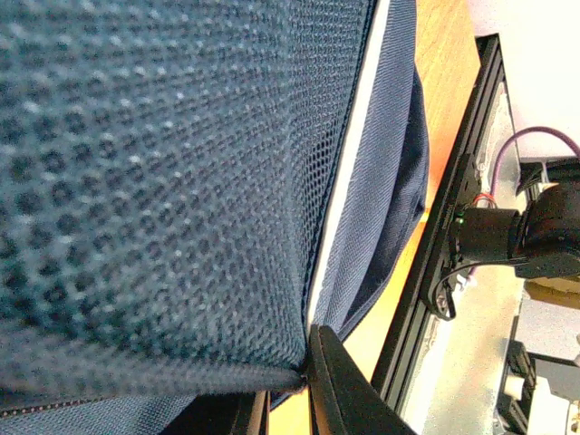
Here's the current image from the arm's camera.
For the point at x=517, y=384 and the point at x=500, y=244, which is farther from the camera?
the point at x=517, y=384
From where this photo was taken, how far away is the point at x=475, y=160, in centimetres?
45.0 centimeters
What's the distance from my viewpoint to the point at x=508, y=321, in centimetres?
70.5 centimeters
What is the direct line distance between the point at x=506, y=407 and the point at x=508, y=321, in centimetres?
15.9 centimeters
